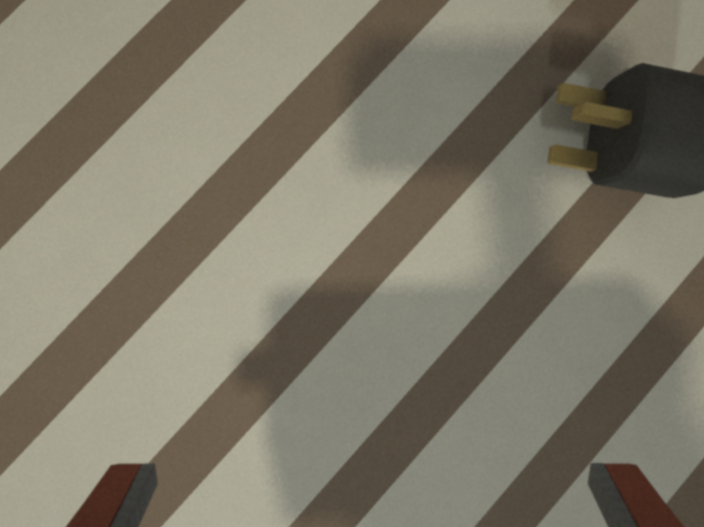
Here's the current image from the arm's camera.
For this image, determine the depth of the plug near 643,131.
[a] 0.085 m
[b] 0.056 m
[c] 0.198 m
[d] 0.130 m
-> [c]
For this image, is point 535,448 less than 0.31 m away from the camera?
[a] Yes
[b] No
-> [a]
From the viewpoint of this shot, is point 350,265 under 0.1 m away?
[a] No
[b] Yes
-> [a]
